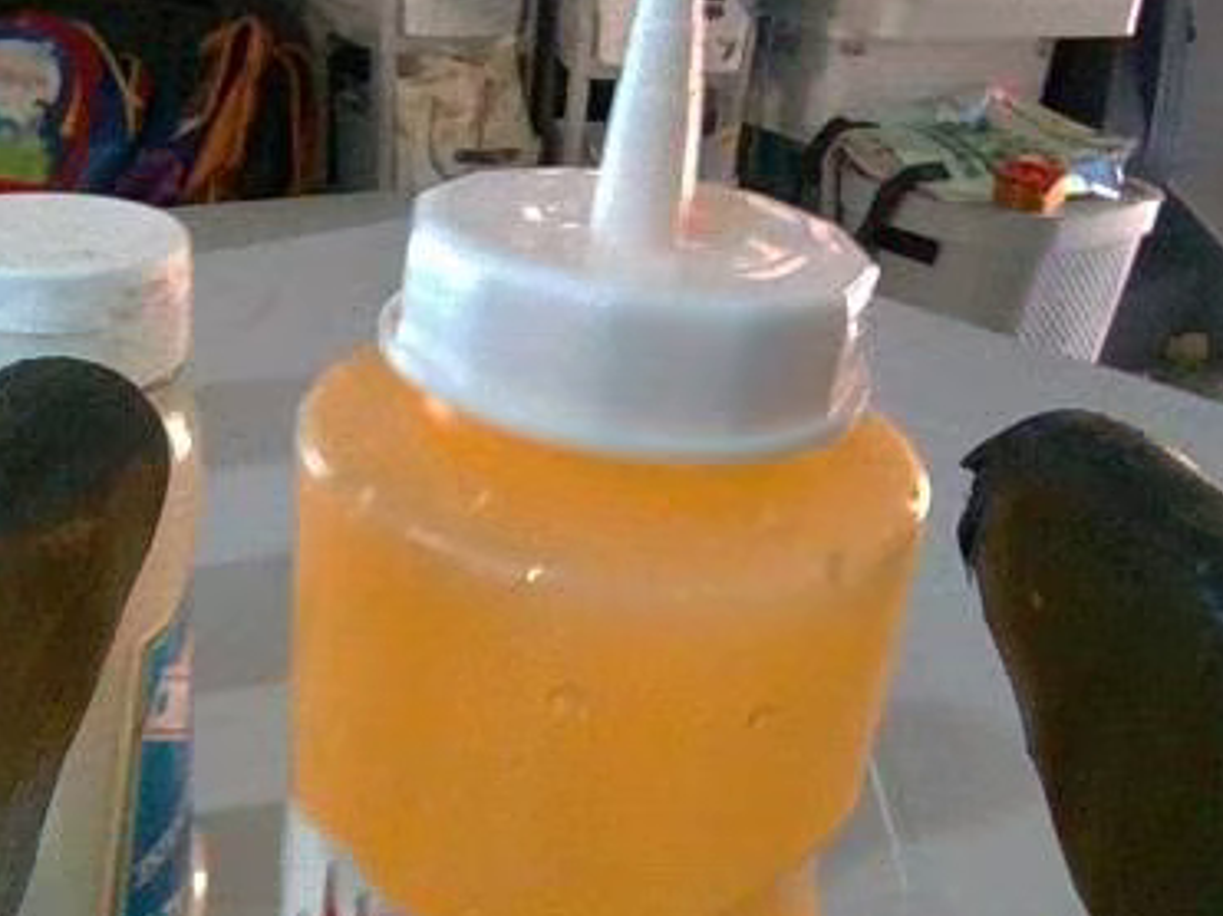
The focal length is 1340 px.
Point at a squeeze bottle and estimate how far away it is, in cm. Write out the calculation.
Position in the image: (598, 713)
Edges: (297, 557), (906, 579)
Apparent size = sqrt((906 - 297)^2 + (579 - 557)^2) = 609 px
True size: about 5.4 cm
Distance = focal length * true size / apparent size = 1340 * 5.4 / 609 = 11.9 cm
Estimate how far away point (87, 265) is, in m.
0.19
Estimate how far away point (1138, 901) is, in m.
0.08
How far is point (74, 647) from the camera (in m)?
0.09
